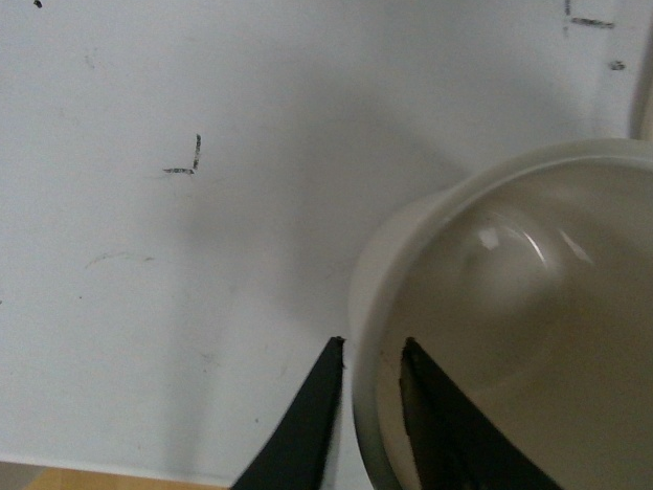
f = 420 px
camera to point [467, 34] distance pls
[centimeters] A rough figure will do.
I'd say 16 centimeters.
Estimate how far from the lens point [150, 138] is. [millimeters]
Roughly 161 millimeters.
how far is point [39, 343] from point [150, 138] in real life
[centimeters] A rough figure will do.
Straight line: 9 centimeters.
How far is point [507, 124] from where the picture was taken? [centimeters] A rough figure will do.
Its depth is about 16 centimeters.
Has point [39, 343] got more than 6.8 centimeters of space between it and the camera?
Yes
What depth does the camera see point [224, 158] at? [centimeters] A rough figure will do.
Roughly 16 centimeters from the viewpoint.
